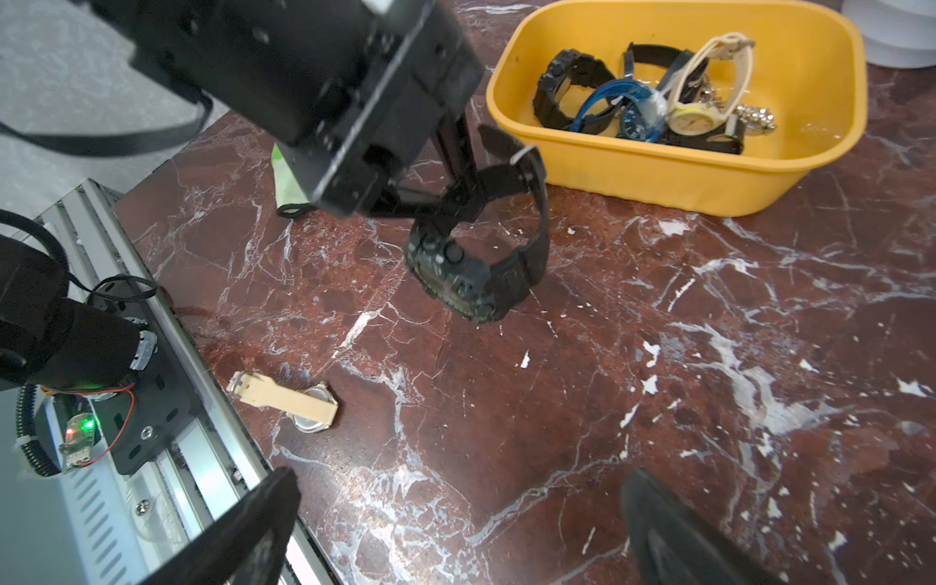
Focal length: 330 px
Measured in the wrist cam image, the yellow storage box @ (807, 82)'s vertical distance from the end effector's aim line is 11.2 cm up.
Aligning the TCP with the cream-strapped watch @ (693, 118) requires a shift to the right.
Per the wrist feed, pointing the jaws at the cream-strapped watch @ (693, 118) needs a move up.
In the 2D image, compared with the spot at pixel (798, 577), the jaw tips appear higher.
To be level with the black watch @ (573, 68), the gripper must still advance 29.6 cm.
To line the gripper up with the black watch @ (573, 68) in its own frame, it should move 10.4 cm to the right and 12.6 cm up.
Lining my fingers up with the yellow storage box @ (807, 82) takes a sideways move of 27.3 cm to the right.
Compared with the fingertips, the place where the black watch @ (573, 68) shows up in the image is higher.
